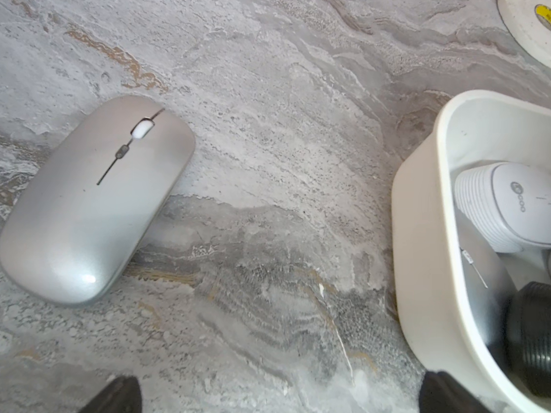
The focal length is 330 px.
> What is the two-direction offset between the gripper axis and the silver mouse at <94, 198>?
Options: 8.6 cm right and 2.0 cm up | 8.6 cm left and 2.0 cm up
8.6 cm left and 2.0 cm up
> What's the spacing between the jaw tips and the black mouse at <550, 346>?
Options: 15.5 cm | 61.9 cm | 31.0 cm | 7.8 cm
15.5 cm
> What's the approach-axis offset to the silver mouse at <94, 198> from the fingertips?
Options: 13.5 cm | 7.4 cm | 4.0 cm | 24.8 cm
7.4 cm
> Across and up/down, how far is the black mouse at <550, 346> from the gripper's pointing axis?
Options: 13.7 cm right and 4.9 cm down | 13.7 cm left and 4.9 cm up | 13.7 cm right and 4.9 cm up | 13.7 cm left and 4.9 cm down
13.7 cm right and 4.9 cm down
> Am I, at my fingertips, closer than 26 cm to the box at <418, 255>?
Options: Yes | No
Yes
